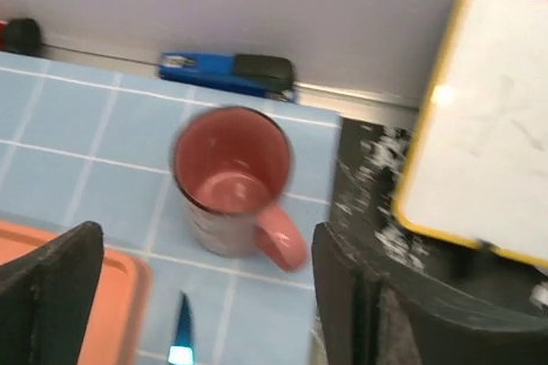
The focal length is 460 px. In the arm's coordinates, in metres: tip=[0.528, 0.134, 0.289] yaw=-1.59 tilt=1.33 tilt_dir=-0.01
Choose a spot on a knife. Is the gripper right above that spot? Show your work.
Knife: pixel (182, 350)
Going straight down, the gripper lands at: (226, 336)
Offset right in the picture ≈ -0.037 m
Offset up in the picture ≈ -0.011 m
Picture right, in the arm's axes = (cos(yaw), sin(yaw)) = (cos(-1.59), sin(-1.59)) = (-0.019, -1.000)
Picture up, in the arm's axes = (-sin(yaw), cos(yaw)) = (1.000, -0.019)
Move = offset right × picture right + offset up × picture up = -0.037 × (-0.019, -1.000) + (-0.011) × (1.000, -0.019) = (-0.010, 0.037) m
Target = tip + move = (0.528, 0.134) + (-0.010, 0.037) = (0.518, 0.171) m
Distance to move = √((-0.010)² + 0.037²) = 0.038 m
Lined up (within 0.02 m)? 0.038 ≥ 0.02, so no
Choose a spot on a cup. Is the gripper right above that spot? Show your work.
Cup: pixel (232, 159)
Going straight down, the gripper lands at: (226, 336)
Offset right in the picture ≈ 0.008 m
Offset up in the picture ≈ 0.142 m
Picture right, in the arm's axes = (cos(yaw), sin(yaw)) = (cos(-1.59), sin(-1.59)) = (-0.019, -1.000)
Picture up, in the arm's axes = (-sin(yaw), cos(yaw)) = (1.000, -0.019)
Move = offset right × picture right + offset up × picture up = 0.008 × (-0.019, -1.000) + 0.142 × (1.000, -0.019) = (0.142, -0.011) m
Target = tip + move = (0.528, 0.134) + (0.142, -0.011) = (0.670, 0.123) m
Distance to move = √(0.142² + (-0.011)²) = 0.142 m
Lined up (within 0.02 m)? 0.142 ≥ 0.02, so no
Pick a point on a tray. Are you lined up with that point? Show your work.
Tray: pixel (506, 168)
Going straight down, the gripper lands at: (226, 336)
Offset right in the picture ≈ 0.235 m
Offset up in the picture ≈ 0.120 m
Picture right, in the arm's axes = (cos(yaw), sin(yaw)) = (cos(-1.59), sin(-1.59)) = (-0.019, -1.000)
Picture up, in the arm's axes = (-sin(yaw), cos(yaw)) = (1.000, -0.019)
Move = offset right × picture right + offset up × picture up = 0.235 × (-0.019, -1.000) + 0.120 × (1.000, -0.019) = (0.116, -0.237) m
Target = tip + move = (0.528, 0.134) + (0.116, -0.237) = (0.644, -0.103) m
Distance to move = √(0.116² + (-0.237)²) = 0.264 m
Lined up (within 0.02 m)? 0.264 ≥ 0.02, so no
